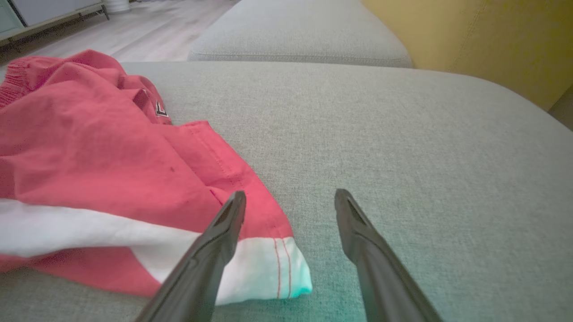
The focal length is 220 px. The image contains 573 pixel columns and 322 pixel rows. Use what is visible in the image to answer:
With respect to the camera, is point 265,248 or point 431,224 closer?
point 265,248

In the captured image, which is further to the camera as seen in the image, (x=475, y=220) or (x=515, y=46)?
(x=515, y=46)

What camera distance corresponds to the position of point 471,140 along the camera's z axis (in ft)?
0.67

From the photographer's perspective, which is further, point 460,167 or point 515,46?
point 515,46

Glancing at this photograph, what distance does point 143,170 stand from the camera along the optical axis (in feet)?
0.42

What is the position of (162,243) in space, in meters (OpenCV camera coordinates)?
(-0.064, 0.033, 0.113)

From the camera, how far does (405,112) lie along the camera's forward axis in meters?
0.23

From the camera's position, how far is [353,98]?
248mm

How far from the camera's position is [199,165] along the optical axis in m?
0.15

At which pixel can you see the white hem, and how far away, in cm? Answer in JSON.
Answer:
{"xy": [268, 264], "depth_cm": 10.4}

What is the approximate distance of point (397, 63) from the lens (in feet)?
1.63

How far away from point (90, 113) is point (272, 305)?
0.16m

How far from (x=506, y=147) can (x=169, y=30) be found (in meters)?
2.47

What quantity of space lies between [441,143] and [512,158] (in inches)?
2.51

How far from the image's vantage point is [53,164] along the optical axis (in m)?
0.14

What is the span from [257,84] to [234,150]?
0.399 ft

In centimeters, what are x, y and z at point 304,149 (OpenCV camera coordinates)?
(1.5, -2.4, 18.5)

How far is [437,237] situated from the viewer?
13.8 centimetres

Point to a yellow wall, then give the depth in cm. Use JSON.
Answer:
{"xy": [483, 36], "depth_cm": 39.0}
